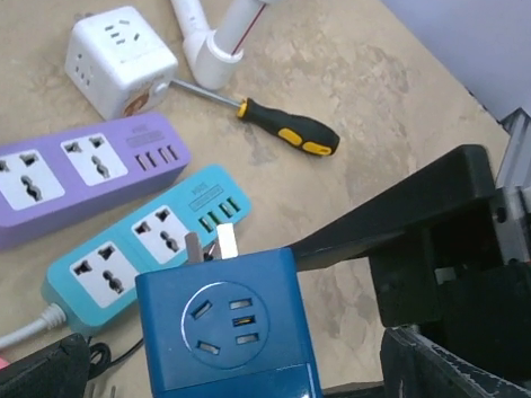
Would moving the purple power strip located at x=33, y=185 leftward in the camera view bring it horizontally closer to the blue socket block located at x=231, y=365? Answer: no
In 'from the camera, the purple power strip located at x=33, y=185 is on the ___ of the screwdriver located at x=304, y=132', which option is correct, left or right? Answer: left
